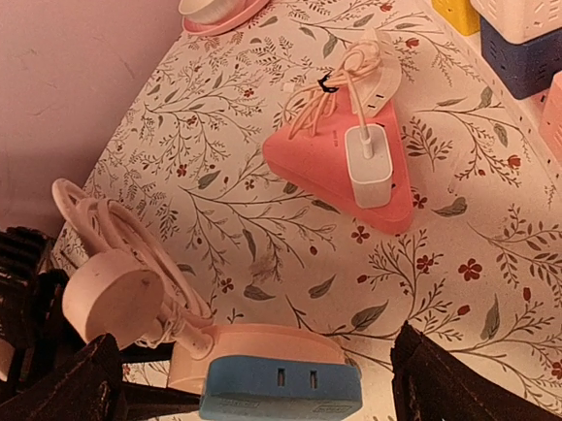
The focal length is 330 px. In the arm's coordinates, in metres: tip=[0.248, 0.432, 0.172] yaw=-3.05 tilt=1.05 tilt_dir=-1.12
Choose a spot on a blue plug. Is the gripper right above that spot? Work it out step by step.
Blue plug: at (247, 387)
Where the gripper would land: (294, 354)
Offset right in the picture ≈ -0.011 m
Offset up in the picture ≈ -0.012 m
Picture right, in the arm's axes = (cos(yaw), sin(yaw)) = (cos(-3.05), sin(-3.05)) = (-0.996, -0.091)
Picture up, in the arm's axes = (-sin(yaw), cos(yaw)) = (0.091, -0.996)
Move = offset right × picture right + offset up × picture up = -0.011 × (-0.996, -0.091) + (-0.012) × (0.091, -0.996) = (0.010, 0.013) m
Goal = tip + move = (0.248, 0.432) + (0.010, 0.013) = (0.258, 0.445) m
Distance to move = √(0.010² + 0.013²) = 0.016 m
Lined up (within 0.02 m)? 0.016 < 0.02, so yes
